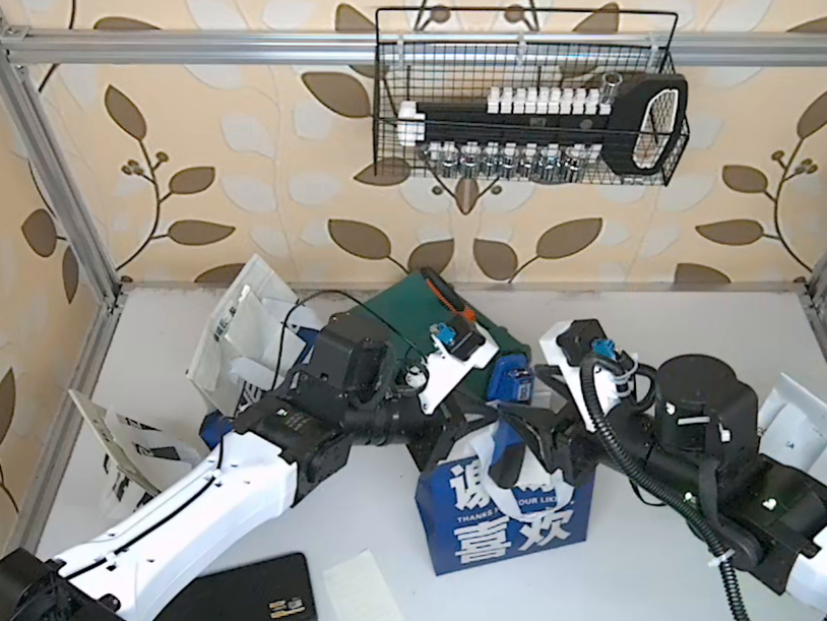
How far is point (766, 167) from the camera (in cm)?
109.5
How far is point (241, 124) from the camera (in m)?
1.042
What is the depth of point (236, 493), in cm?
53.8
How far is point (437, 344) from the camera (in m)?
0.685
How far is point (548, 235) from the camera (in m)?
1.189
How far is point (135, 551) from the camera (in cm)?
47.8
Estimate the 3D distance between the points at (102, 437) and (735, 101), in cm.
88.6
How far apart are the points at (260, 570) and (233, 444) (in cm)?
38.3
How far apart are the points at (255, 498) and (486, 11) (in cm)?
68.0
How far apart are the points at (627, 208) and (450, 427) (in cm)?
61.5
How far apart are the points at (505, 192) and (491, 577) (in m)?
0.560
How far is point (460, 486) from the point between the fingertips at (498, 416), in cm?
10.4
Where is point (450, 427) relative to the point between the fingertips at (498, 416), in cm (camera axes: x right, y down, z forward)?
-5.4, 0.4, -9.1
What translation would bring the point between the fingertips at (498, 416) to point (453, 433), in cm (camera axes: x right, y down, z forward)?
-5.1, 0.9, -9.2
